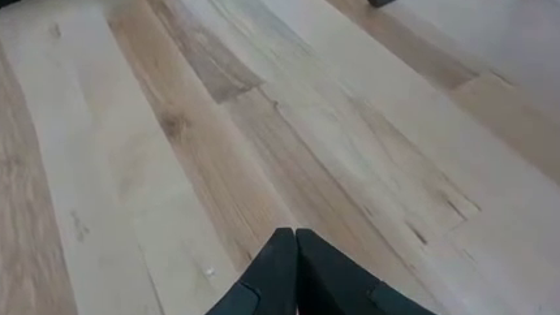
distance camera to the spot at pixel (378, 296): 7.0 cm
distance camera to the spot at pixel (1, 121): 33.0 cm
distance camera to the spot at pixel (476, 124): 27.1 cm
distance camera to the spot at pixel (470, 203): 23.7 cm
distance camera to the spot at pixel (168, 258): 23.7 cm
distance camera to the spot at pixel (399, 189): 24.8 cm
